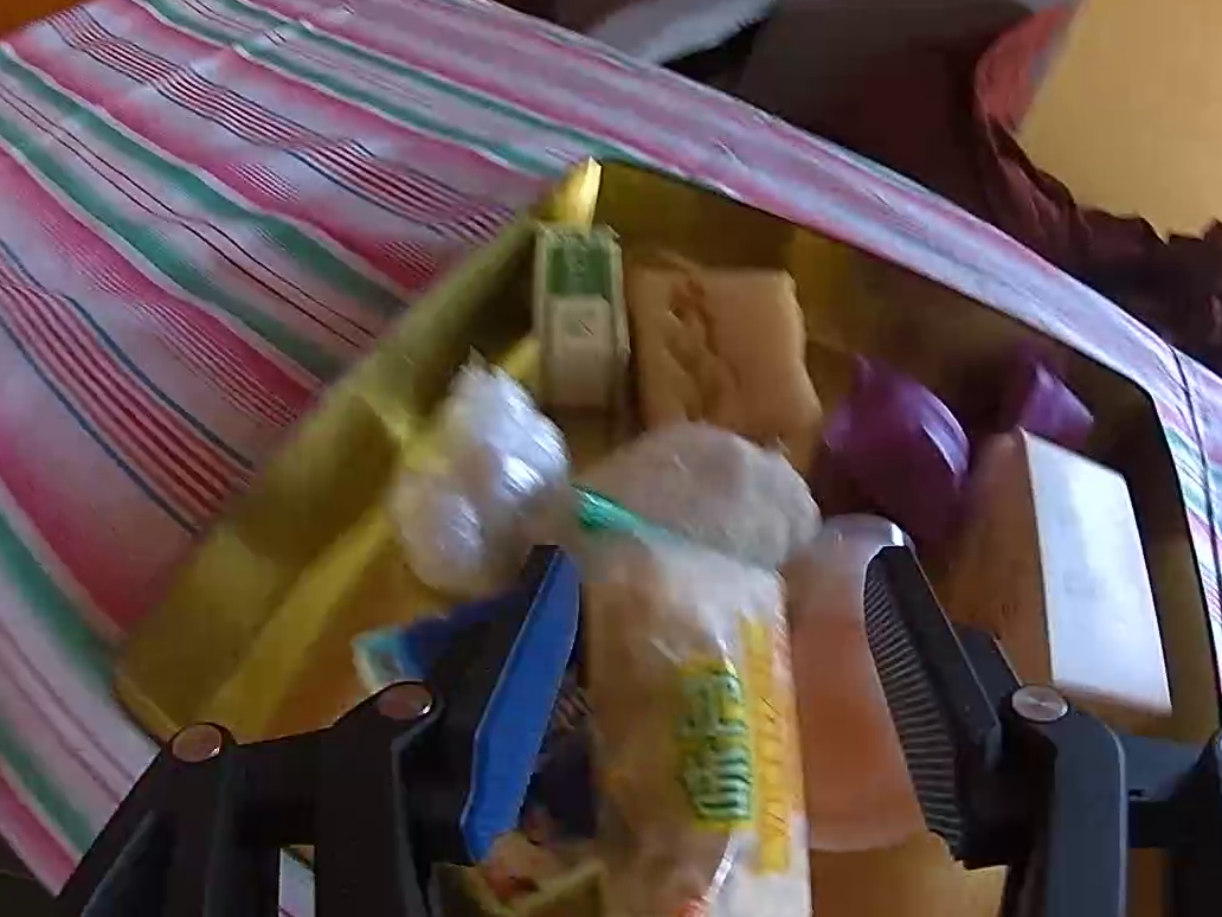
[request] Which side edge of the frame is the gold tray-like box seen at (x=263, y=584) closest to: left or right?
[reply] left
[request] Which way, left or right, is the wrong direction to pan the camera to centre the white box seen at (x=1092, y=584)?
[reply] left
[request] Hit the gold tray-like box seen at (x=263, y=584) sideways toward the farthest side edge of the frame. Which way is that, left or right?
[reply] right
